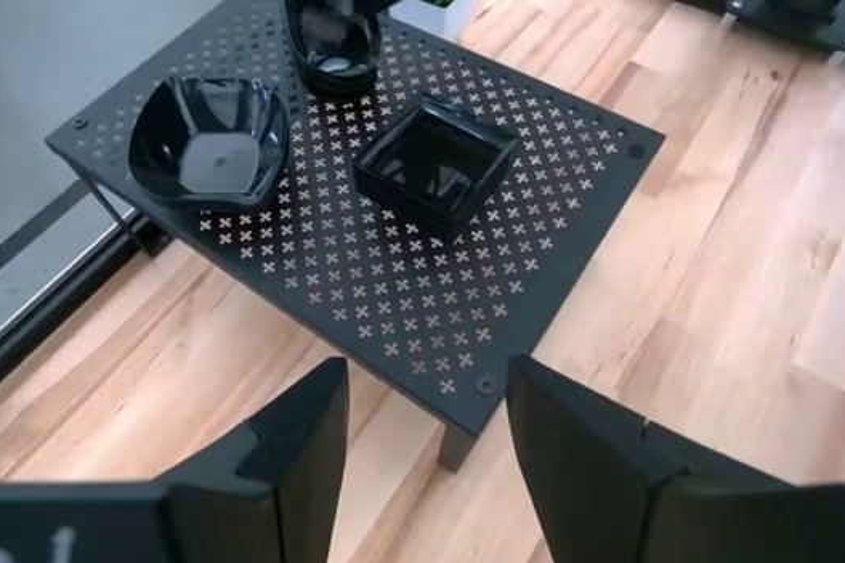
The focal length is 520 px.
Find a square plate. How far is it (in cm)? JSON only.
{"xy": [433, 157], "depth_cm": 26.8}
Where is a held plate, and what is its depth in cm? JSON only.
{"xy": [334, 45], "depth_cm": 31.7}
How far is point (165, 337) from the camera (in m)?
0.409
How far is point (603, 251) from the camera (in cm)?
42.9
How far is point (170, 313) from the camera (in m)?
0.418
